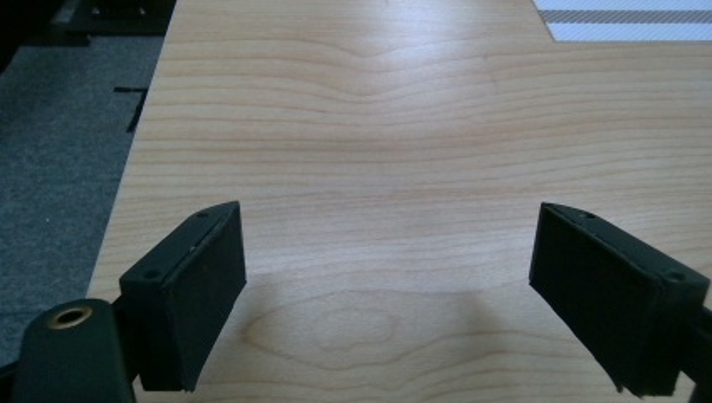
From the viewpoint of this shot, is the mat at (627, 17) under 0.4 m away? yes
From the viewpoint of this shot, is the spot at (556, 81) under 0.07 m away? no
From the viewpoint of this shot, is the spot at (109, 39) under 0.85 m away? no
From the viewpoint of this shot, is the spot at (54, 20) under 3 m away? yes
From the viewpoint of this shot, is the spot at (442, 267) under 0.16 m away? yes
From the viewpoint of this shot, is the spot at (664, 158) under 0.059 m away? no
